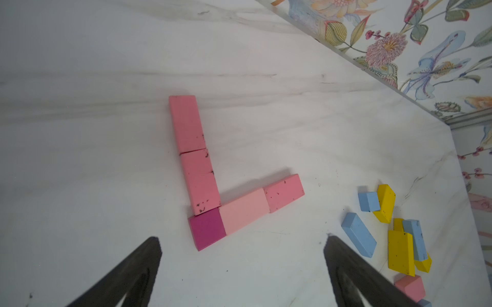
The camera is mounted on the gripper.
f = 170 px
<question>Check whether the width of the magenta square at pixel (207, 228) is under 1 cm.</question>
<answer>No</answer>
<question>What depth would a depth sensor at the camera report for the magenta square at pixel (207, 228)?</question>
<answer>Estimated at 17.2 cm.</answer>
